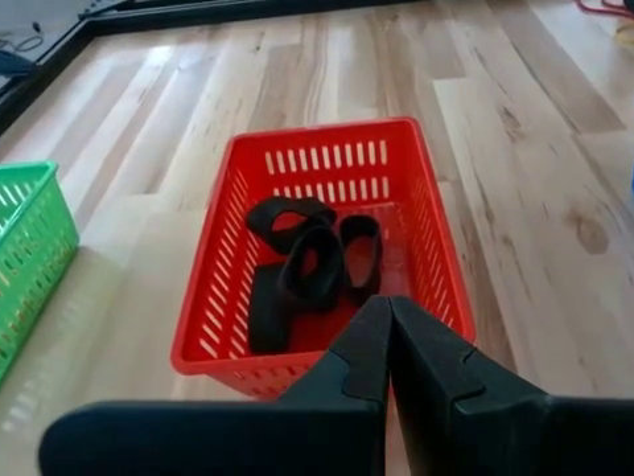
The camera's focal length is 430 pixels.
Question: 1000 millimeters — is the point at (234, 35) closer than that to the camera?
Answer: yes

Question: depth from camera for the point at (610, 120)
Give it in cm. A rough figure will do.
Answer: 31 centimeters

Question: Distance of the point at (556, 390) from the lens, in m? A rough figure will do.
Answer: 0.18 meters

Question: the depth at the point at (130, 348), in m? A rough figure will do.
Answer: 0.24 meters

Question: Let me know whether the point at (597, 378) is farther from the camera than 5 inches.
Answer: yes

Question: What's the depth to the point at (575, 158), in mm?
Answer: 286 millimeters

